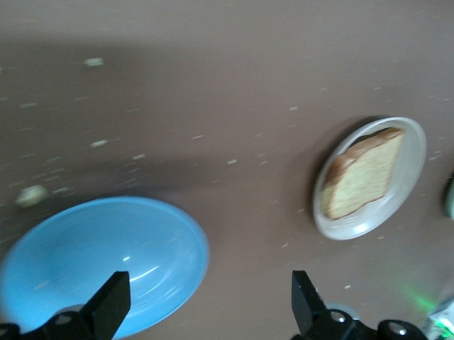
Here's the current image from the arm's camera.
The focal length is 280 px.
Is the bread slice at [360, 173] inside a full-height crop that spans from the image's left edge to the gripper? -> no
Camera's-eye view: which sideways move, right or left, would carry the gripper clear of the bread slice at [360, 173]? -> left
